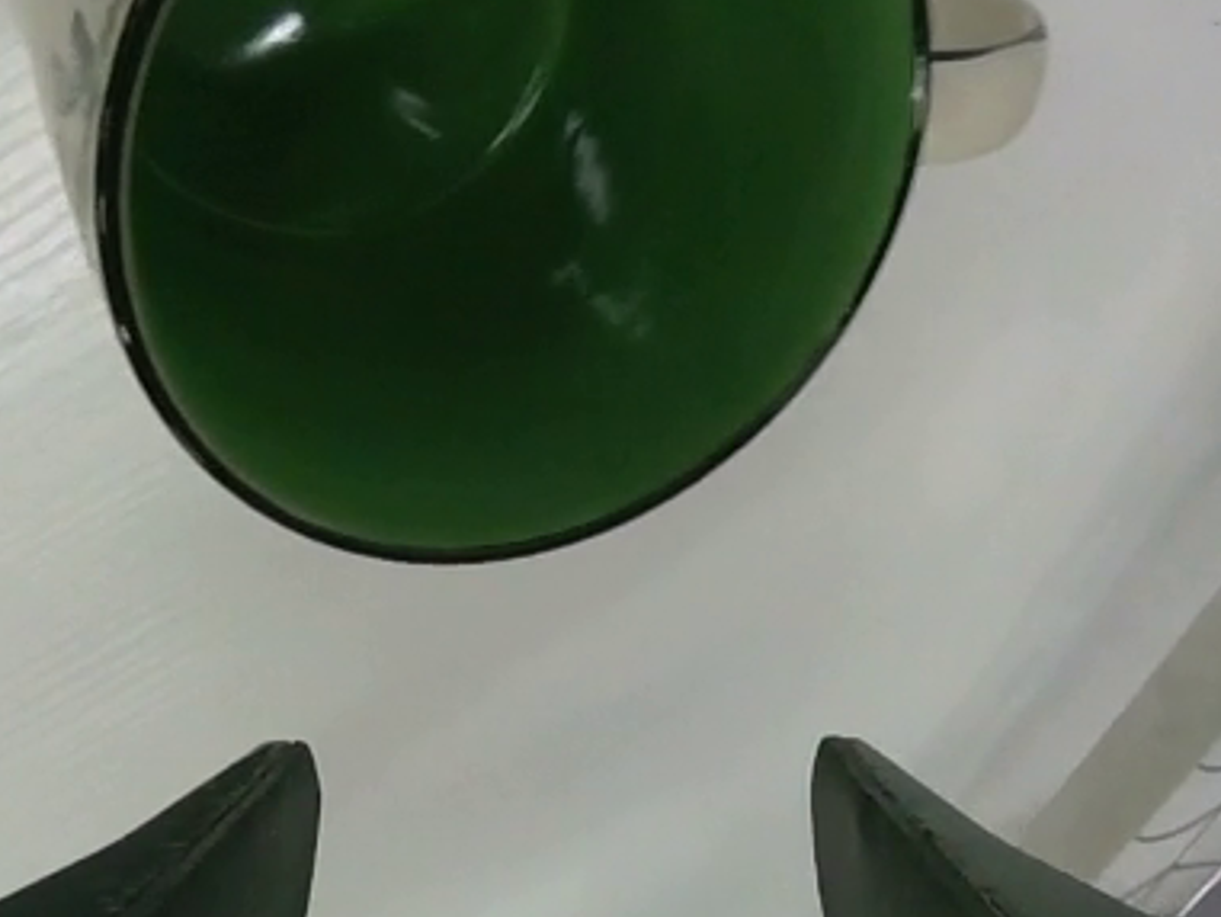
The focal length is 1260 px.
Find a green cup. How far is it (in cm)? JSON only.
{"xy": [520, 171], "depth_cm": 23.8}
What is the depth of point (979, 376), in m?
0.348
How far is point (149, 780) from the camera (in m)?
0.322
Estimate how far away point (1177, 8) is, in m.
0.296
